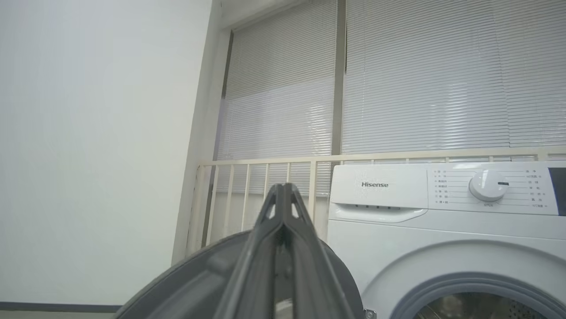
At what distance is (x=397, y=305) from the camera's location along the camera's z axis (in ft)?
1.293
